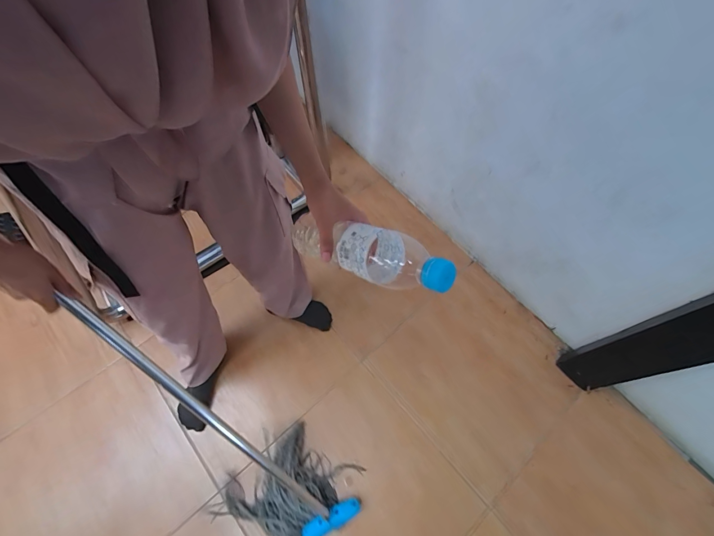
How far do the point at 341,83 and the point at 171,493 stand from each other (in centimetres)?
131.3

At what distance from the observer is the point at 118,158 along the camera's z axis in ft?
1.20

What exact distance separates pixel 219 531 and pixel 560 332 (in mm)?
1070

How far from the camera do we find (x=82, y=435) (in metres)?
0.90

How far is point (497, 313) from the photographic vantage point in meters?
1.11

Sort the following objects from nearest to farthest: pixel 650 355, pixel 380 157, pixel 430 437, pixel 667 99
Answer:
pixel 667 99 → pixel 650 355 → pixel 430 437 → pixel 380 157

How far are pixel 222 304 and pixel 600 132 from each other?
1065 mm

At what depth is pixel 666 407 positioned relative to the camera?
0.88m

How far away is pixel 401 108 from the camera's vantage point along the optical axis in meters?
1.01

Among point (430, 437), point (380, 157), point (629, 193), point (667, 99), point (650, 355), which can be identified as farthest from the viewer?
point (380, 157)

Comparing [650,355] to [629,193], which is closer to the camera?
[629,193]

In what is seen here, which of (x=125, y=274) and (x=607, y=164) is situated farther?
(x=607, y=164)

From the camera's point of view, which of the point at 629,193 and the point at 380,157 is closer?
the point at 629,193

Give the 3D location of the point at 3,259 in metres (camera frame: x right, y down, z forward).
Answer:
(-0.407, -0.010, 0.392)

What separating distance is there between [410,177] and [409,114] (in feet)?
0.75

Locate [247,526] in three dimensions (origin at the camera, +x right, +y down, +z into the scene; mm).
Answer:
(-271, 639, 841)

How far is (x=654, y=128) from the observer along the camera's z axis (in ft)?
1.73

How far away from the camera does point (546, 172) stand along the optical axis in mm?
806

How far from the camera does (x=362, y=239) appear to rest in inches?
14.46

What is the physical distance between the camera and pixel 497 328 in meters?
1.08

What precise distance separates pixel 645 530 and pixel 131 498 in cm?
125.5

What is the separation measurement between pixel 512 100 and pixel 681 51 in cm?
36.9

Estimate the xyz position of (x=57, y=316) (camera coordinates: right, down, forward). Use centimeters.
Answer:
(-91.0, 14.7, 103.4)
